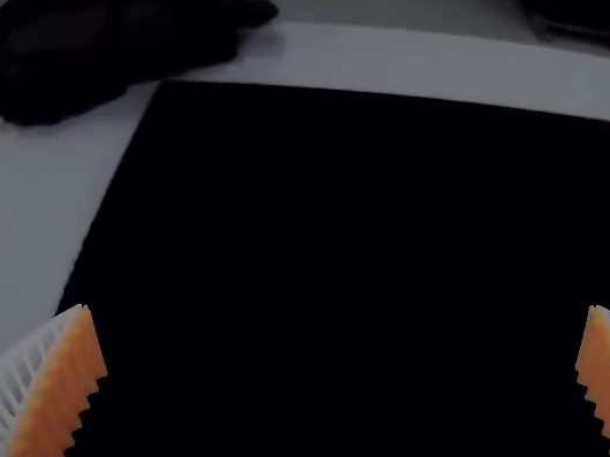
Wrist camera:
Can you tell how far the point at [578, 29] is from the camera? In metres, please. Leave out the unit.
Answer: 2.86
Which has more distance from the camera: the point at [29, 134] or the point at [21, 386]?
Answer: point at [29, 134]
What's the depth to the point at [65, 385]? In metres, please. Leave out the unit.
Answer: 0.11
